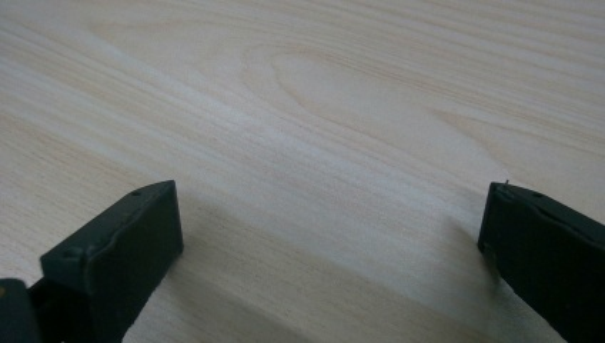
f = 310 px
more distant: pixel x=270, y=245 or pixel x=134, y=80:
Pixel x=134, y=80
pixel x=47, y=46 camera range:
13.7 cm
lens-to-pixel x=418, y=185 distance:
10.8 cm
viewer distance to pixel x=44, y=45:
13.8 cm
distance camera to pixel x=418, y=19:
14.7 cm
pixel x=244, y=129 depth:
11.8 cm
